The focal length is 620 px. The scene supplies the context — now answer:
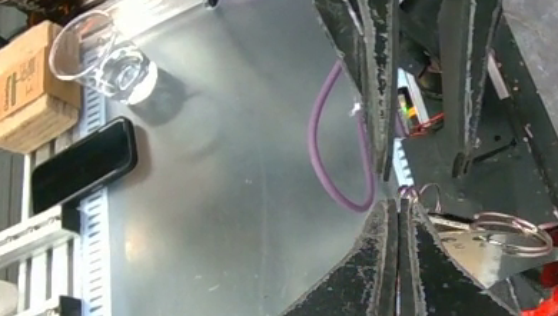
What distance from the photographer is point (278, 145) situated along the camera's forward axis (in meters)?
0.672

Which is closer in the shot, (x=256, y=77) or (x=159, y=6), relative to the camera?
(x=256, y=77)

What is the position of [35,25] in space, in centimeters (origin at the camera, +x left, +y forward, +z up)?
(33.4, 94.9, 18.9)

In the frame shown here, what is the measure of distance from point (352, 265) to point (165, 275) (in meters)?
0.599

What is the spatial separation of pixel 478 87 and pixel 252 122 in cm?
54.3

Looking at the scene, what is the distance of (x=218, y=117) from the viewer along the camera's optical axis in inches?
28.81

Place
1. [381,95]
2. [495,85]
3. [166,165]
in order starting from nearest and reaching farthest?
[381,95]
[495,85]
[166,165]

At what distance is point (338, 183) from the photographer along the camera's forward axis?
0.618m

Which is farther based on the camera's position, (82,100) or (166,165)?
(82,100)

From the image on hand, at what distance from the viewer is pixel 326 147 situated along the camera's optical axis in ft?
2.101

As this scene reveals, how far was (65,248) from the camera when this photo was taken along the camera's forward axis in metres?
0.766

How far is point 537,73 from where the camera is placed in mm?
554

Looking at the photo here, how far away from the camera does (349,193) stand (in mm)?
605

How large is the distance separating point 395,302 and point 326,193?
1.743ft

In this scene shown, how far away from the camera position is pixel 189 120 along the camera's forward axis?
752 millimetres

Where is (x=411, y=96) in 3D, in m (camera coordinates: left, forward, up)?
(-0.130, 0.592, 0.060)

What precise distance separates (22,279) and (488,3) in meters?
0.731
